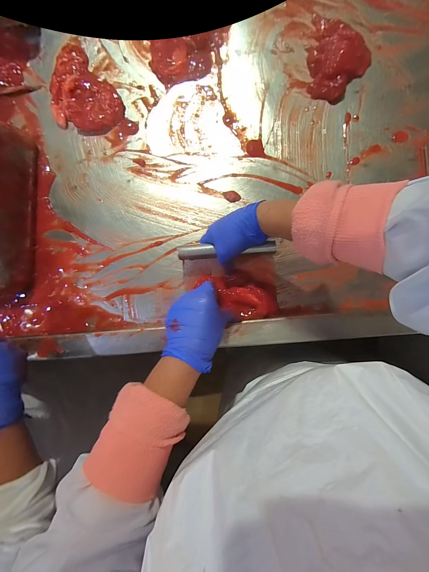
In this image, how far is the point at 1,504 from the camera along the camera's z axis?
0.258 m

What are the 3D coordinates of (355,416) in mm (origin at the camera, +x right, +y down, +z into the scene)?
(88, 81, 151)

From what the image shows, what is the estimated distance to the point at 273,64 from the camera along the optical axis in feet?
1.469

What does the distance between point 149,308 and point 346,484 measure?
35.3cm

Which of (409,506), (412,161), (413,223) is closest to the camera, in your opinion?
(409,506)

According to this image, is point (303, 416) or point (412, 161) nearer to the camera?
point (303, 416)

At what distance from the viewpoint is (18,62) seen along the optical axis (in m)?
0.461

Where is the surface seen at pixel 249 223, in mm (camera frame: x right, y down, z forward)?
(45, -79, 307)

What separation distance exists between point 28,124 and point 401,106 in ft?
2.264

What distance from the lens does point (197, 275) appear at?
0.405 meters

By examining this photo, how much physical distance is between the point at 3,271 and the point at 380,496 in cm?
50.4

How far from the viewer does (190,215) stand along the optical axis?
0.433 meters

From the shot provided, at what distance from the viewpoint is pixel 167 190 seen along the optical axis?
0.438 m

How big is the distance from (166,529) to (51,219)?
46.8 cm

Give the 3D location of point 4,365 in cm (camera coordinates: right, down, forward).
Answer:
(-26.2, 10.0, 30.1)

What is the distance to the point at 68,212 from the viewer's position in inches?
17.11

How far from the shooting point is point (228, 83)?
1.456 ft

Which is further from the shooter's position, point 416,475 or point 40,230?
point 40,230

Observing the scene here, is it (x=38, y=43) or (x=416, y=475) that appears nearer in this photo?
(x=416, y=475)

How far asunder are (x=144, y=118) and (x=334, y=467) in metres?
0.557

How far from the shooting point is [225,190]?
16.81 inches

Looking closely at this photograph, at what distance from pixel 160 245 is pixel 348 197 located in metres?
0.296

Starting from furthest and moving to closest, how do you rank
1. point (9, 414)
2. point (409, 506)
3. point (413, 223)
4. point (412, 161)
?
point (412, 161), point (9, 414), point (413, 223), point (409, 506)
